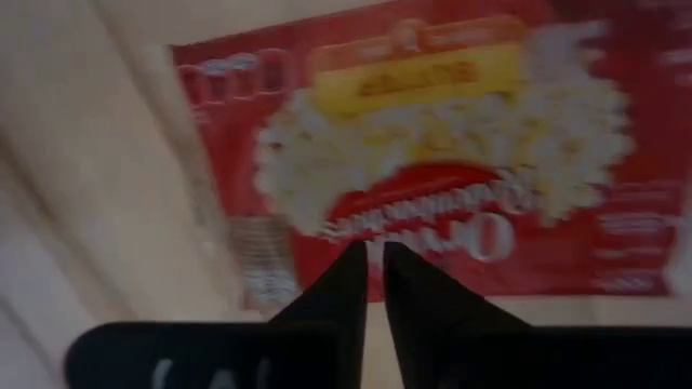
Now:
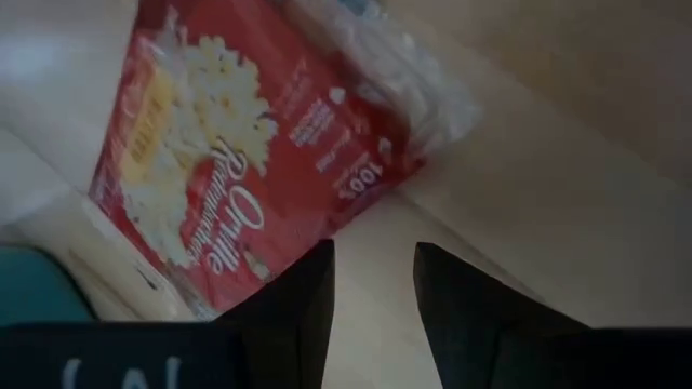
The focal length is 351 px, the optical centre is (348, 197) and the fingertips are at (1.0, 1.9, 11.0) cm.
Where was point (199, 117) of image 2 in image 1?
[526, 133]
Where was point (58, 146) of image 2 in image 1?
out of view
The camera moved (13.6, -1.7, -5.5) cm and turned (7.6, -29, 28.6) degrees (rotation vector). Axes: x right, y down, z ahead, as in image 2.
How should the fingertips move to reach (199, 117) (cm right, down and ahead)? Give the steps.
In image 1: (526, 133)
Lens distortion: small
With the camera's turn undone = (526, 133) rotated by (-7.6, 29, -28.6) degrees = (753, -9)
Disparity in x = 753 - 199 = 554 px
Pixels from centre = 753 - 348 = 405 px
Depth = (focal length × move right - pixels from centre × move ahead) / disparity = (351 × 13.6 - 405 × (-5.5)) / 554 = (4773.6 - (-2227.5)) / 554 = 7001.1 / 554 = 12.6 cm
Right of the camera = (x - centre x) × depth / focal length = (199 - 348) × 12.6 / 351 = -5.3 cm
Down from the camera = (y - centre y) × depth / focal length = (117 - 197) × 12.6 / 351 = -2.9 cm
Offset = (right, down, depth) - fingertips = (-5.3, -2.9, 12.6) - (1.0, 1.9, 11.0) = (-6.3, -4.8, 1.6) cm
If I closed now, would that point be between the fingertips? no
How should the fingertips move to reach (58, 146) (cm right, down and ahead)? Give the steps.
In image 1: out of view, so can't triangulate
Depth by eye ≈ 20.4 cm
Right of the camera ≈ -17.1 cm
Down from the camera ≈ -3.0 cm
Offset = (right, down, depth) - fingertips = (-17.1, -3.0, 20.4) - (1.0, 1.9, 11.0) = (-18.1, -4.9, 9.4) cm
If I closed now, would that point be between the fingertips? no
